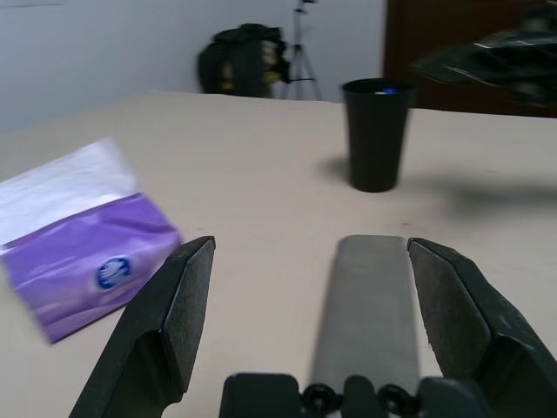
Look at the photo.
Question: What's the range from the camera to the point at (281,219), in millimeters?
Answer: 369

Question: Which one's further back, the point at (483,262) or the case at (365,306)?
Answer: point at (483,262)

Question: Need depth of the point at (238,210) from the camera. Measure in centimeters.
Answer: 39.3

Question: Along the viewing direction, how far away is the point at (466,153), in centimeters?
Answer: 47.0

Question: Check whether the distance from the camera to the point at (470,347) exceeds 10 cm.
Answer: No.

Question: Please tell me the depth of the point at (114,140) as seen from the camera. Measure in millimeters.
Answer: 670

